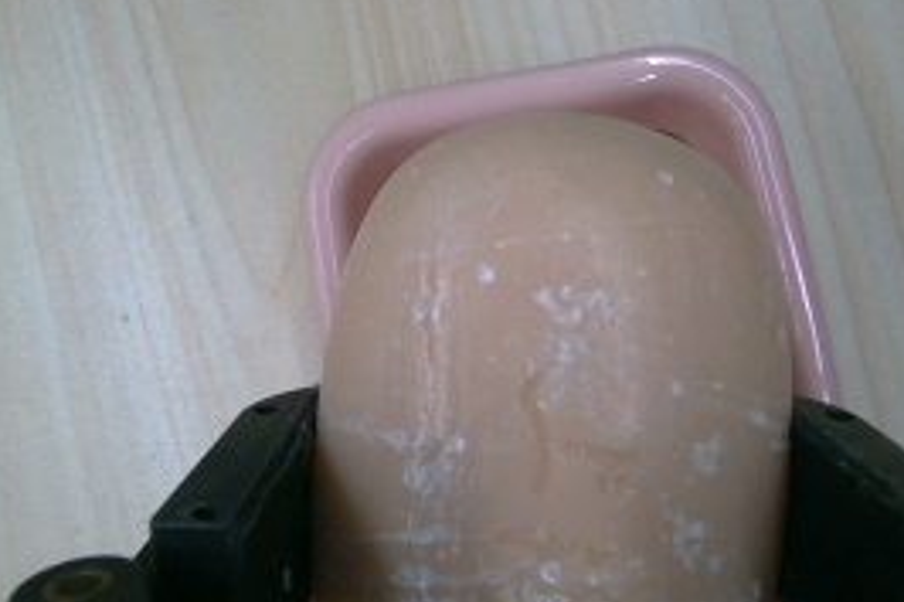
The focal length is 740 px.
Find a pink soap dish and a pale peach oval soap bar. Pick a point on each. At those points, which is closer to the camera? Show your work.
Pink soap dish: pixel (667, 86), depth ≈ 13.1 cm
Pale peach oval soap bar: pixel (552, 464), depth ≈ 6.9 cm
Compare the depths: 6.9 < 13.1
Closer to the camera: pale peach oval soap bar
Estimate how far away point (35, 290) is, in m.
0.161
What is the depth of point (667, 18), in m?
0.165
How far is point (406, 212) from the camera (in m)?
0.077
